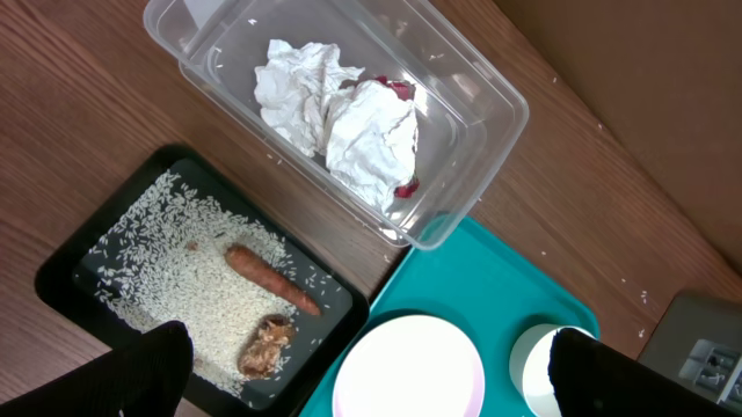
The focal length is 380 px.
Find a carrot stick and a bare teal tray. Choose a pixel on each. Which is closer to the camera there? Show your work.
Carrot stick: pixel (246, 262), depth: about 38.4 cm
Bare teal tray: pixel (467, 283), depth: about 47.3 cm
Depths: 38.4 < 47.3
Closer: carrot stick
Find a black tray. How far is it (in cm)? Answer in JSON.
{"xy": [67, 277], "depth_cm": 36.3}
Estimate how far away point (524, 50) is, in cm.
49.1
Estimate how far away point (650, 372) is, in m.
0.07
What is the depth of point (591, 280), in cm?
52.4
